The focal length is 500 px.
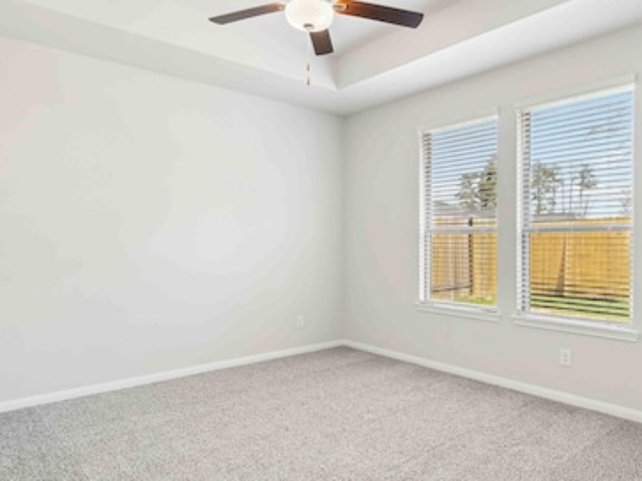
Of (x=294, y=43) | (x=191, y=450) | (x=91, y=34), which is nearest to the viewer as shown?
(x=191, y=450)

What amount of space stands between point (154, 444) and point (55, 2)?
2714 mm

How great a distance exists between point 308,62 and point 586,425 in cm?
344

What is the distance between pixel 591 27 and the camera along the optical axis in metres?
3.16

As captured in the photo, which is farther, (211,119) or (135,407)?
(211,119)

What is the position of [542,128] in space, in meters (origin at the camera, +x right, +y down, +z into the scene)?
(1.69, -0.86, 3.71)

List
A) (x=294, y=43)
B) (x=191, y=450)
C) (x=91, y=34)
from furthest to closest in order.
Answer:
(x=294, y=43)
(x=91, y=34)
(x=191, y=450)

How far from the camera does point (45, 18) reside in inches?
130

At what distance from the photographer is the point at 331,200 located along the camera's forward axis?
214 inches

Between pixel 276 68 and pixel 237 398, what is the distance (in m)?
2.64

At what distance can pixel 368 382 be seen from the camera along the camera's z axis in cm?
407

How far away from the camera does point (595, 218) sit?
11.1 feet

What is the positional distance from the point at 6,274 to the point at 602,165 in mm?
4207

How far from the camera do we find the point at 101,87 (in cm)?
400

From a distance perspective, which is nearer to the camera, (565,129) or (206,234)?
(565,129)

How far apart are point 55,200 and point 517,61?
3627mm

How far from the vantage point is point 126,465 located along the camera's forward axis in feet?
8.76

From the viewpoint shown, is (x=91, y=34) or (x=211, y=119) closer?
(x=91, y=34)

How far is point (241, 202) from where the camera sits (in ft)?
15.7

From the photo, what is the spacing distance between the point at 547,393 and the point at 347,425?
156 cm

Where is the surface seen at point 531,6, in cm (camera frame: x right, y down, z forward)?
(130, -144, 301)

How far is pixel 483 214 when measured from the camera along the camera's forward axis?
4.18 meters

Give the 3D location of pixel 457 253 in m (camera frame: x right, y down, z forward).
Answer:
(1.24, 0.12, 4.43)
